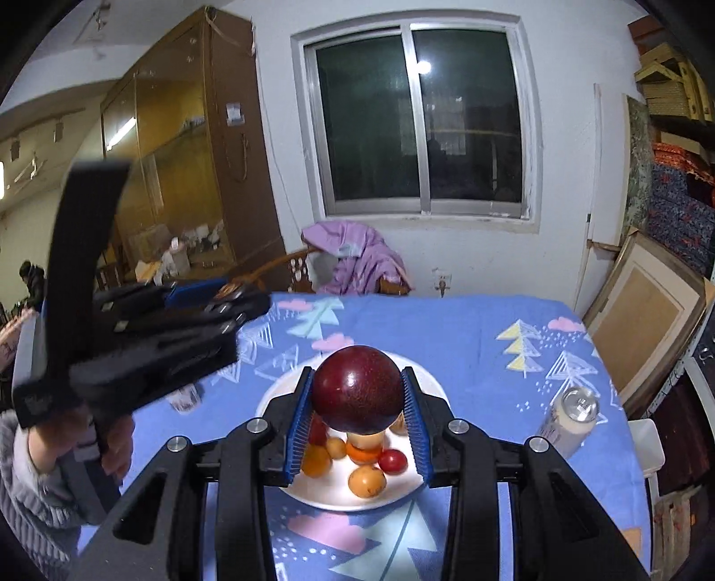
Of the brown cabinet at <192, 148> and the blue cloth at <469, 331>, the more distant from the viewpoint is the brown cabinet.
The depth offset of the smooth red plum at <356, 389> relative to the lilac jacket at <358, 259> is -101 cm.
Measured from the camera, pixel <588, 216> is 95 cm away.
